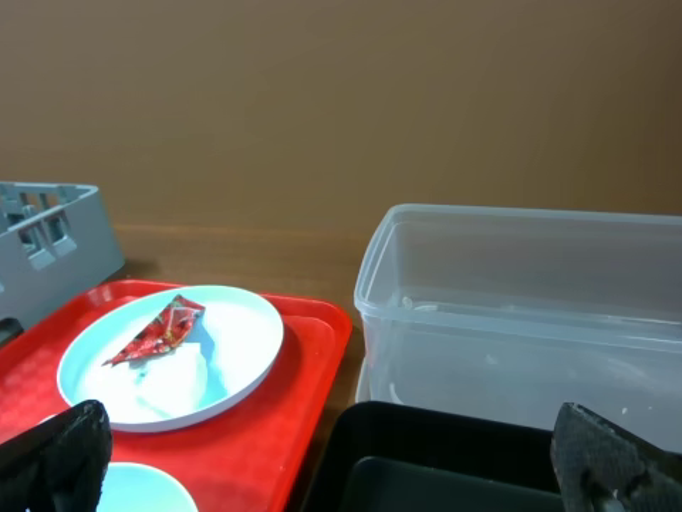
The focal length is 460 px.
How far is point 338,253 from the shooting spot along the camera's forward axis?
1.897 feet

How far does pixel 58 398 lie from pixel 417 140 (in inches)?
18.18

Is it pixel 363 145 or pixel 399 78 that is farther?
pixel 363 145

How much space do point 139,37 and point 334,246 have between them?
36.3cm

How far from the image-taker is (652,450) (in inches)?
2.86

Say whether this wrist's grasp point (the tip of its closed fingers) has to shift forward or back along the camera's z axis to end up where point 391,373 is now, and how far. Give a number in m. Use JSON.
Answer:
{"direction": "forward", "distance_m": 0.219}

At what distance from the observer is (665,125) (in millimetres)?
515

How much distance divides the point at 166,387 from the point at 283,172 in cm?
35.0

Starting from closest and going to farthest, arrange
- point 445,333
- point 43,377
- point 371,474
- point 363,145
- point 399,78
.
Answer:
1. point 445,333
2. point 371,474
3. point 43,377
4. point 399,78
5. point 363,145

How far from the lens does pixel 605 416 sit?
0.282 m

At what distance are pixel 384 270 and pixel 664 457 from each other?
306 millimetres

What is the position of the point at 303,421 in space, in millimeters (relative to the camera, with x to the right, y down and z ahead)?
(-27, 119, 332)

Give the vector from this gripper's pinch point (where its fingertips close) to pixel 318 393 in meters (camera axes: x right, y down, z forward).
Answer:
(-0.015, 0.070, 0.257)

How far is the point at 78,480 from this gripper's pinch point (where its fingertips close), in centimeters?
4.8

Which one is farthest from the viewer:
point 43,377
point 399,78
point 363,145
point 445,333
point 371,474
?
point 363,145

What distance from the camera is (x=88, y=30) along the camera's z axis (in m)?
0.582

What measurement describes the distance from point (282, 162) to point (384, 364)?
15.06 inches

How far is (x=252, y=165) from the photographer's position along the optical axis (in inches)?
24.76

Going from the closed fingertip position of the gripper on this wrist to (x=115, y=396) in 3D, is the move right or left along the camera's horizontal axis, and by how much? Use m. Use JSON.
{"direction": "left", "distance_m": 0.175}

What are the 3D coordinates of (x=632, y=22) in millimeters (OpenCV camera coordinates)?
(300, -240, 475)

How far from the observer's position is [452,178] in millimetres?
586

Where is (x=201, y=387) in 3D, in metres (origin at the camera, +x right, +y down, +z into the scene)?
(-0.108, 0.102, 0.354)

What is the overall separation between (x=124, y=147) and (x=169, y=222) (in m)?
0.125

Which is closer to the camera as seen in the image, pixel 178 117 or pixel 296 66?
pixel 296 66

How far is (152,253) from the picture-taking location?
1.975 feet

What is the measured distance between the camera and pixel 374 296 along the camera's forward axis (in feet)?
1.103

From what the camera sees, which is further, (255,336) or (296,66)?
(296,66)
